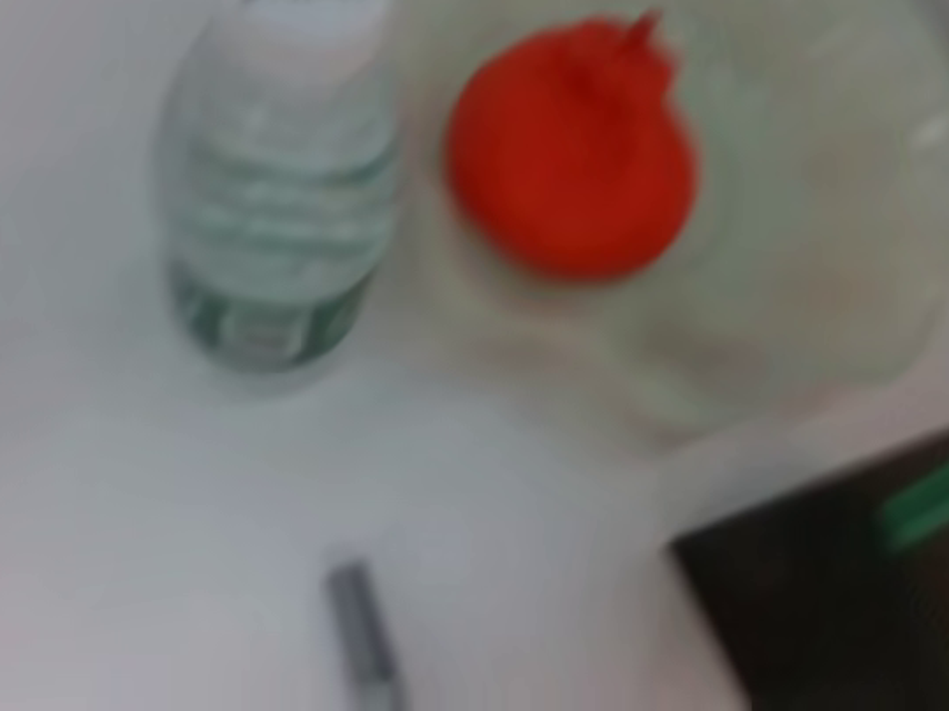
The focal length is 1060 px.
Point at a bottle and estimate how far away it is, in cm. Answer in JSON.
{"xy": [282, 166], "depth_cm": 22.2}
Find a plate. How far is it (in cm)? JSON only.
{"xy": [837, 219], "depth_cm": 38.0}
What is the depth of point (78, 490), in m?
0.315
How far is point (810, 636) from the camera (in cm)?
28.3
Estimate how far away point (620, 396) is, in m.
0.359
